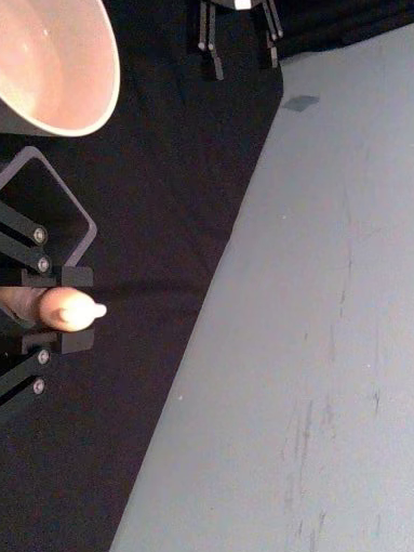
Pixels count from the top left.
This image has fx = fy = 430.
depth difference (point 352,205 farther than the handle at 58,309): 0.420m
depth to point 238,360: 0.471m
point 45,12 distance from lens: 0.312m
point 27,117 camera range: 0.248m
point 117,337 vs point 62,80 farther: point 117,337
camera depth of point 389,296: 0.444m
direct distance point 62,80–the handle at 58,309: 0.248m
